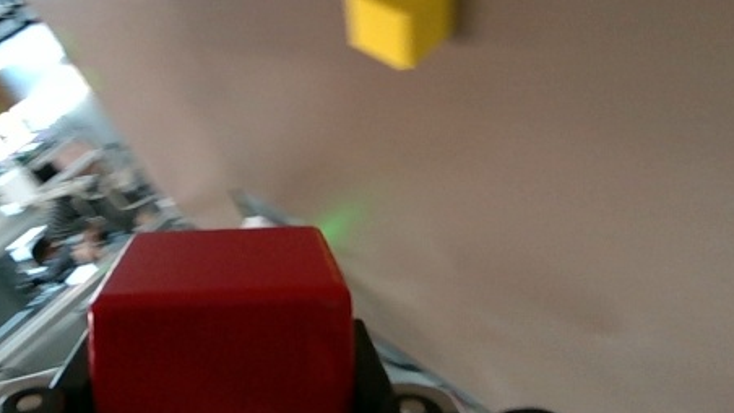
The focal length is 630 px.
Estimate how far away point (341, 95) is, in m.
0.61
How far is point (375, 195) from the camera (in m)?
0.69
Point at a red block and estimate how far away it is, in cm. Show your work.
Position in the image: (221, 329)
Endpoints: (91, 367), (353, 367)
Apparent size = 353 − 91 = 262 px
Physical size ≈ 5.2 cm
Depth = focal length × physical size / apparent size = 630 × 5.2 / 262 = 12.5 cm
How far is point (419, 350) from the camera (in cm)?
89.6
